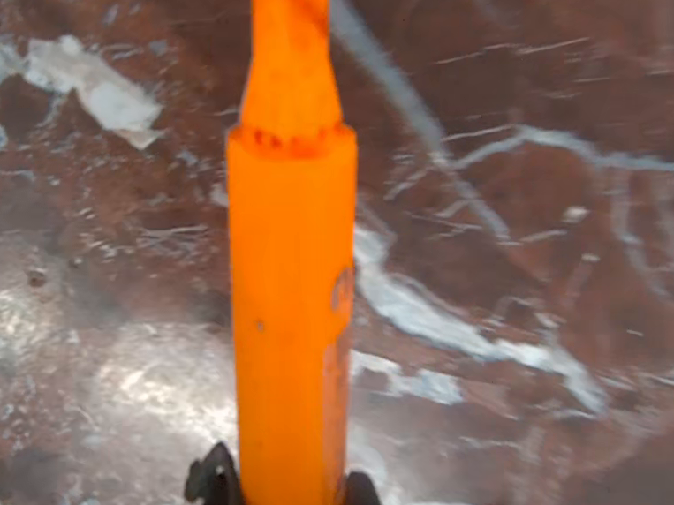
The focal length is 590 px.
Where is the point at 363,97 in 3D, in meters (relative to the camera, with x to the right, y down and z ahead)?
(0.006, -0.036, 0.143)

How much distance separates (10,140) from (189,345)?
2.44 inches

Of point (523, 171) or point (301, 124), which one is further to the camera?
point (523, 171)

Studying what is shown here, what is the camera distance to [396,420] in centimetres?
17.0

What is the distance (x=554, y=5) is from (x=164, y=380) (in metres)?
0.132

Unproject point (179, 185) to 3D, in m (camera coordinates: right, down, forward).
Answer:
(-0.038, -0.015, 0.138)

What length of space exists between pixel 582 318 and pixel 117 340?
12.5cm

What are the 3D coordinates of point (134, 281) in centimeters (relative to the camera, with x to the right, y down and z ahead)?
(-4.9, 0.6, 14.2)

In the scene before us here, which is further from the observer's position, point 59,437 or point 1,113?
point 59,437

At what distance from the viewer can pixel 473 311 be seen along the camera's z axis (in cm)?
16.6

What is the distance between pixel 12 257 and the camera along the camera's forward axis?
134mm

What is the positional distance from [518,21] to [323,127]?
0.106 m

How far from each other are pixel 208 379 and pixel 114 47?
79 millimetres

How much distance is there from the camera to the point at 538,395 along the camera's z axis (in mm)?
179

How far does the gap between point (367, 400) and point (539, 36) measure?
9.9 centimetres

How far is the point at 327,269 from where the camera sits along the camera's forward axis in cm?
6.7

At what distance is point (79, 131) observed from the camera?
5.08 inches

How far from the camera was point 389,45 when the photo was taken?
0.141m

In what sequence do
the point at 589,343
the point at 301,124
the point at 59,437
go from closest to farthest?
the point at 301,124 → the point at 59,437 → the point at 589,343

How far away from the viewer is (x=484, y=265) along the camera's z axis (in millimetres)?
163

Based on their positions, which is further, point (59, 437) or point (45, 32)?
point (59, 437)

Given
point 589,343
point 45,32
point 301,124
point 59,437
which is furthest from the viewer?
point 589,343

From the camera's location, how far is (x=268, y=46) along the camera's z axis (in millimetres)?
59
